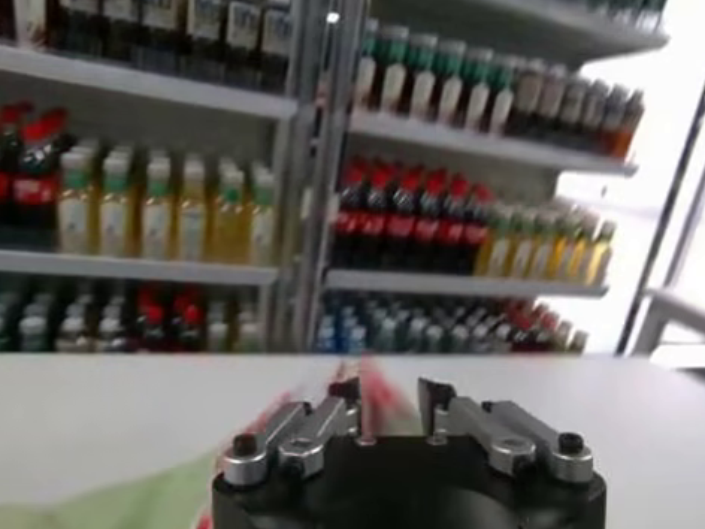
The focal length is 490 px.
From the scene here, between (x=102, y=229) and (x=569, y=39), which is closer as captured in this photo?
(x=102, y=229)

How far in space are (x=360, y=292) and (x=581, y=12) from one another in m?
0.910

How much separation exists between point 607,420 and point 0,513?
582 mm

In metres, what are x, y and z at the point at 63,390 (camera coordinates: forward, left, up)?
(0.445, 0.261, -0.114)

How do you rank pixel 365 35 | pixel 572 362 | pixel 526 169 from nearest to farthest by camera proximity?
1. pixel 572 362
2. pixel 365 35
3. pixel 526 169

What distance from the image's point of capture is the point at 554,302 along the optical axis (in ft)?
6.898

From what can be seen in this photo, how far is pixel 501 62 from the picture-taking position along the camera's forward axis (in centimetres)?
117.9

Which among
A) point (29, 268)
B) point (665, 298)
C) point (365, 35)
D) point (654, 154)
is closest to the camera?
point (29, 268)

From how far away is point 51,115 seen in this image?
103.9cm

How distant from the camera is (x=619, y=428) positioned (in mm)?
556

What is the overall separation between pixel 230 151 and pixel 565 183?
1132 millimetres

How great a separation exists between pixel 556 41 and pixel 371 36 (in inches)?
25.07

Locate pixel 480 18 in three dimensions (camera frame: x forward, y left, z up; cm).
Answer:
(132.2, -34.4, 65.9)

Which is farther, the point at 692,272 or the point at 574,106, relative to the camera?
the point at 692,272

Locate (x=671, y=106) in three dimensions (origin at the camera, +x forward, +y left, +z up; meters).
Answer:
(2.080, -1.367, 0.674)

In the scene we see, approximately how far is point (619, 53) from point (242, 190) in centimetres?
117.8

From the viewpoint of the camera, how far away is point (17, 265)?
920mm

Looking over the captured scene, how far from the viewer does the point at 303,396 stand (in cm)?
50.2

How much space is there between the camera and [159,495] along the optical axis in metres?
0.354

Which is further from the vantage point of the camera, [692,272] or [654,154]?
[692,272]

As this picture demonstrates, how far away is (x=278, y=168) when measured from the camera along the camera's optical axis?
1305 millimetres

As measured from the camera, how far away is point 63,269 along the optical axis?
94.9cm

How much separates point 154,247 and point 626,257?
210.6cm
